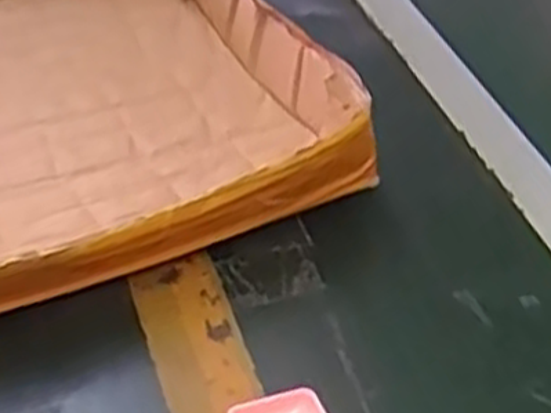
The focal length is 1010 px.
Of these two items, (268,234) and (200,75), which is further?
(200,75)

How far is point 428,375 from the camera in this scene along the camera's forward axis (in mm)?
522

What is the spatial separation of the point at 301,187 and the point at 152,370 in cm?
14.0

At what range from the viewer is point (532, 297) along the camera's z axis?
1.846 feet

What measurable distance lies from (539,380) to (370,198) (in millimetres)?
158

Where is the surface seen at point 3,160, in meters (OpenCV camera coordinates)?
(-0.167, -0.028, 0.629)

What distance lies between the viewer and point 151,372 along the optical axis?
513mm

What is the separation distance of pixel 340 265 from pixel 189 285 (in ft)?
0.290

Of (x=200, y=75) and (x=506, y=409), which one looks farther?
(x=200, y=75)

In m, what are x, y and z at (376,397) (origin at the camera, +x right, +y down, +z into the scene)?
(0.051, 0.097, 0.509)

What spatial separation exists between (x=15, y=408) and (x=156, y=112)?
0.257 meters

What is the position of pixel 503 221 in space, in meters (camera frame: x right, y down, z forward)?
(0.137, 0.009, 0.611)

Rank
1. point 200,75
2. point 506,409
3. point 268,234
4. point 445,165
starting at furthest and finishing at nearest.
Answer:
point 200,75 → point 445,165 → point 268,234 → point 506,409

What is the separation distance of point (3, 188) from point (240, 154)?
15.2 centimetres

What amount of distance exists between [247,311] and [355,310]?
6.1 centimetres

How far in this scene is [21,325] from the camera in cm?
54.0

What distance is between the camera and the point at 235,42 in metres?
0.761

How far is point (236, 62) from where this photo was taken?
0.758 m

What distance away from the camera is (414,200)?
0.621 m

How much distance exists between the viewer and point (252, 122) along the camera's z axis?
0.684 meters

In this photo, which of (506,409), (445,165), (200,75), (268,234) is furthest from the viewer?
(200,75)

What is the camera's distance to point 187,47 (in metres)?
0.765

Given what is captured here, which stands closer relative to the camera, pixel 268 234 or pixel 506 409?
pixel 506 409
